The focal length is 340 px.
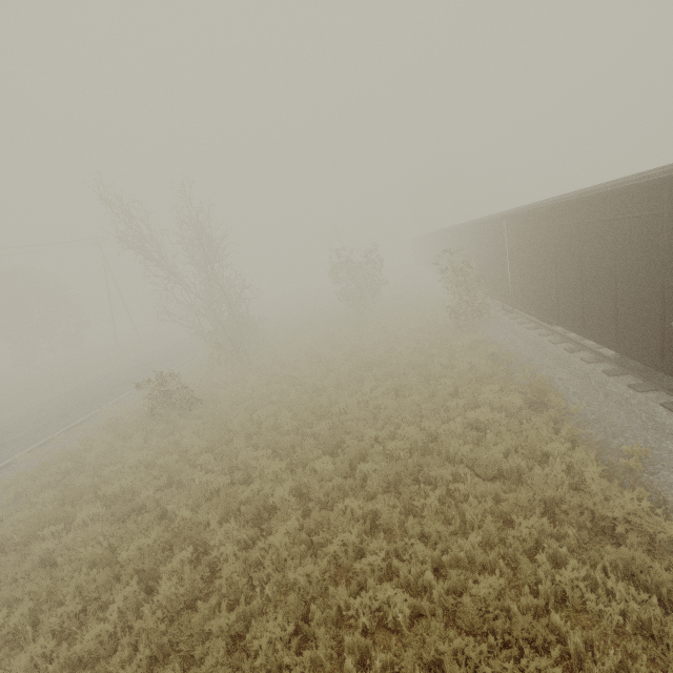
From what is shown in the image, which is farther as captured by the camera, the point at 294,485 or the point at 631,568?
the point at 294,485

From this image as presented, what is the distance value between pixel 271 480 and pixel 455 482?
15.0ft

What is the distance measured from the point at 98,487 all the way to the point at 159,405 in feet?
12.5

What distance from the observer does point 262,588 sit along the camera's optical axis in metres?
5.99

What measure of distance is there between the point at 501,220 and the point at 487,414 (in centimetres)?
845

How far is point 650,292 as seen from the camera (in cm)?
660

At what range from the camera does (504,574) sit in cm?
533

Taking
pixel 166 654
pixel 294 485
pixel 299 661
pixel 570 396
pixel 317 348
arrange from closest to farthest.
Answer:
1. pixel 299 661
2. pixel 166 654
3. pixel 294 485
4. pixel 570 396
5. pixel 317 348

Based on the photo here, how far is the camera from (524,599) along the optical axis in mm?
4730

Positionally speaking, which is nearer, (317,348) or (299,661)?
(299,661)

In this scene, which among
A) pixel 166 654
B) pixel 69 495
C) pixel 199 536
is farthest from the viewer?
pixel 69 495

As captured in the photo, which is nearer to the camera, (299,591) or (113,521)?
(299,591)

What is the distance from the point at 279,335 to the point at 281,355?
246 inches

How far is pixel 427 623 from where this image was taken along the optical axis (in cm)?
487

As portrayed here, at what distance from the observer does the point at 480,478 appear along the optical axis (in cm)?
695

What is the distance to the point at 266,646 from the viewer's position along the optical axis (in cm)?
456

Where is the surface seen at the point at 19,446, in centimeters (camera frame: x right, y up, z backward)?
(-1350, -468, -1433)

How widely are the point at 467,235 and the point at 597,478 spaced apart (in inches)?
623

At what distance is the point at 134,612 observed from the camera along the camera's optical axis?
585cm

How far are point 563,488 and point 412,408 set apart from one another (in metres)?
4.65

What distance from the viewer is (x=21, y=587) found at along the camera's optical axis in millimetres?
6836
